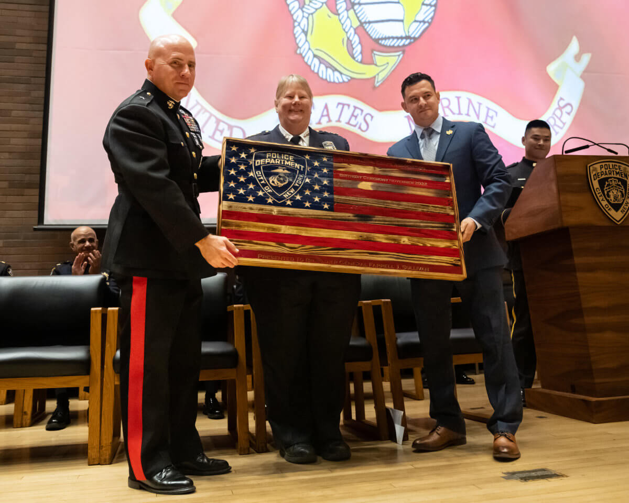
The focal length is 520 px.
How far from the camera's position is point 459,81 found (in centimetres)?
463

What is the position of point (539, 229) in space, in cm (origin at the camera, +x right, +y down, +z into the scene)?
(121, -12, 281)

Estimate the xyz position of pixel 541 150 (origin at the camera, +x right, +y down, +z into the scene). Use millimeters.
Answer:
(1663, -742, 3830)

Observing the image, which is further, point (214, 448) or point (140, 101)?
point (214, 448)

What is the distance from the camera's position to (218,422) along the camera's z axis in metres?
3.10

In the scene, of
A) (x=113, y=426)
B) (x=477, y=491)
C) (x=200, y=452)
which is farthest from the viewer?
(x=113, y=426)

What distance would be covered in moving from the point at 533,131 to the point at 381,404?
2.47 meters

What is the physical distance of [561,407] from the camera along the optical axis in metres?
2.86

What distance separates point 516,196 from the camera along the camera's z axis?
3477mm

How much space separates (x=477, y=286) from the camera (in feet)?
7.42

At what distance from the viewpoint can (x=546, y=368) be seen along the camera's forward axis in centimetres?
300

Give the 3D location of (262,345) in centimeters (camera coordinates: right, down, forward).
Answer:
(-22, 40, 223)

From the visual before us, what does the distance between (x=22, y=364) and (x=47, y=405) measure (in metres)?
2.01

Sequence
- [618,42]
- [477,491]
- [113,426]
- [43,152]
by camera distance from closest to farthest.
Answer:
[477,491] < [113,426] < [43,152] < [618,42]

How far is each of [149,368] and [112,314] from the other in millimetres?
648

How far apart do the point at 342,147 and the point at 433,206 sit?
1.74 ft

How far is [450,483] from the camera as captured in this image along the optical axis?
1.78 meters

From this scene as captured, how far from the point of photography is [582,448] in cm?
218

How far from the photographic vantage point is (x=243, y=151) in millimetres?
2006

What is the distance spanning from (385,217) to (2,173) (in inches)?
163

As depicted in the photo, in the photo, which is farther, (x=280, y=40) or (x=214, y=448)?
(x=280, y=40)

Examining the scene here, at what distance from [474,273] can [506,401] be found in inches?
21.6

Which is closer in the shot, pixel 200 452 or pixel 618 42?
pixel 200 452
